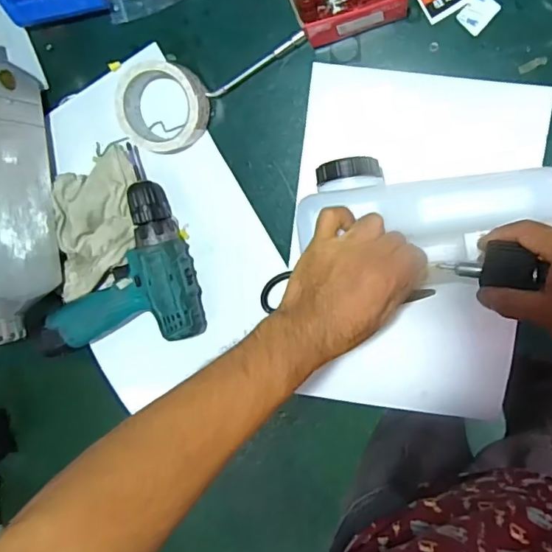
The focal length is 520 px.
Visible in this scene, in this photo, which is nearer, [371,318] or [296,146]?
[371,318]

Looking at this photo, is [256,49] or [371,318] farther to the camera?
[256,49]

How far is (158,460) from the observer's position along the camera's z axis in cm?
35.1

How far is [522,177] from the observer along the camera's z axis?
454 millimetres

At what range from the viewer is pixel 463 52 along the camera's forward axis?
0.537 metres

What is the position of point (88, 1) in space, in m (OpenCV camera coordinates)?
(-0.206, -0.309, 0.588)

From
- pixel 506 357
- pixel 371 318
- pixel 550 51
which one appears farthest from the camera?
pixel 506 357

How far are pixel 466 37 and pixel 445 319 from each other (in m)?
0.320

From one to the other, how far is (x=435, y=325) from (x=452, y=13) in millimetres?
354

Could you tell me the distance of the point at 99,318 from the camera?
0.662 metres

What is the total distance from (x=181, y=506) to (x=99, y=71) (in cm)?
52.2

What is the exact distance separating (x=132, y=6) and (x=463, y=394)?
1.986ft

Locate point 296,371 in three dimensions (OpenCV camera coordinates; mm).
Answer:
(19, 73, 424)

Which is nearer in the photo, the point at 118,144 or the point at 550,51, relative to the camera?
the point at 550,51

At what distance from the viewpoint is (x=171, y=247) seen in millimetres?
613

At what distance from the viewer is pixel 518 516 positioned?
14.21 inches

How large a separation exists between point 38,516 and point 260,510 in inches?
49.77

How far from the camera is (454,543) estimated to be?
331mm

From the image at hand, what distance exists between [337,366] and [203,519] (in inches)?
40.77

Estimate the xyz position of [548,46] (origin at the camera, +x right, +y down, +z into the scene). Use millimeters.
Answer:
(295, -249, 514)

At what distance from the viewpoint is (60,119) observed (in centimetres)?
66.6

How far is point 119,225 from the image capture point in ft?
2.103

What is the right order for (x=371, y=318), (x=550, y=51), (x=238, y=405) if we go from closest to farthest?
(x=238, y=405)
(x=371, y=318)
(x=550, y=51)
